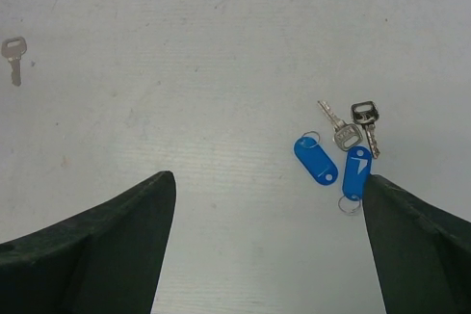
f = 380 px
Operator: What lateral offset do the fingertips have to make up to be aligned with the blue tag at (357, 169)? (in cm)
Robot: right: 7.5 centimeters
Operator: Give me the fingertip distance to the key at (364, 112). (in cm)
Robot: 21.8 centimeters
Operator: With 16 centimeters more along my pointing direction, would I still be short of the blue tag at (357, 169)?
Robot: no
